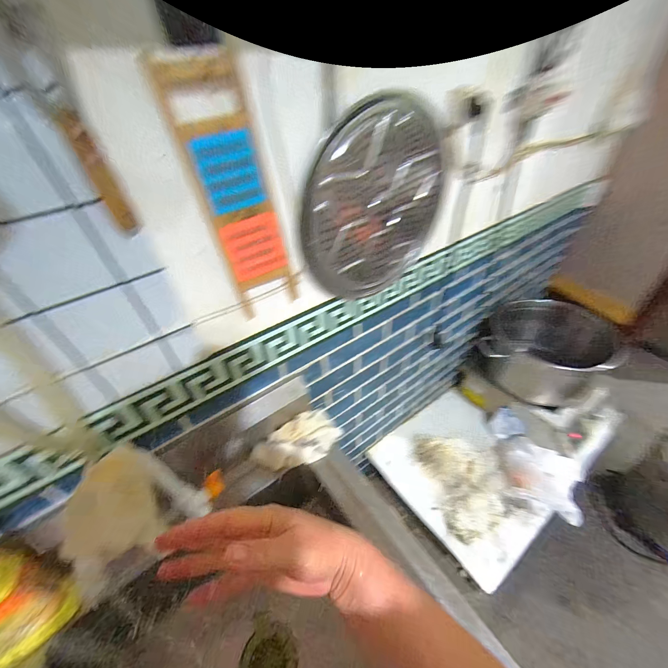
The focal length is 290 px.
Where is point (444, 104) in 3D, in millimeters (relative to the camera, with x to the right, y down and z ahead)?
(212, -441, 564)

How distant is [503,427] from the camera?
1211mm

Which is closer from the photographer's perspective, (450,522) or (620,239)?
(450,522)

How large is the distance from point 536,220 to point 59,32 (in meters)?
1.27

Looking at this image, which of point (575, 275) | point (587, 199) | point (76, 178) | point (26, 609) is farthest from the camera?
point (575, 275)

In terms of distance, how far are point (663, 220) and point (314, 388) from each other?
5.001 ft

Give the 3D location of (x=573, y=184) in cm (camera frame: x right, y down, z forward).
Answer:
(87.1, -54.1, 106.5)

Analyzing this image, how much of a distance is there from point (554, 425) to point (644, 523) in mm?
609

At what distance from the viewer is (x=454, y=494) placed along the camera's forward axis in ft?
3.54

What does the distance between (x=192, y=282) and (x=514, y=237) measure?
105.8 centimetres

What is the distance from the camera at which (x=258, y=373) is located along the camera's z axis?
2.079ft

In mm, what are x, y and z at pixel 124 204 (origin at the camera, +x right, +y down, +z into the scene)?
(-253, -156, 354)

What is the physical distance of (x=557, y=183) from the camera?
1.05 metres

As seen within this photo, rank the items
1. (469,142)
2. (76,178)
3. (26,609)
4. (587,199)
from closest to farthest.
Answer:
(76,178)
(26,609)
(469,142)
(587,199)

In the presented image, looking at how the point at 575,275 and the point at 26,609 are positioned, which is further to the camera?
the point at 575,275

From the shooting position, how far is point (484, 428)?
49.55 inches

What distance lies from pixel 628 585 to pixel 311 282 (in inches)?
64.56

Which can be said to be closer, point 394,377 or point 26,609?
point 26,609

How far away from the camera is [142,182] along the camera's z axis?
13.99 inches

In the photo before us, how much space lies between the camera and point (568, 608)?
38.45 inches

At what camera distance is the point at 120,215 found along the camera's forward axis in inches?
14.00

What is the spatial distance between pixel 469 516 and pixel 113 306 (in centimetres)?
121.5

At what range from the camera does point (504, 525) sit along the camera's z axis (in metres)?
1.01
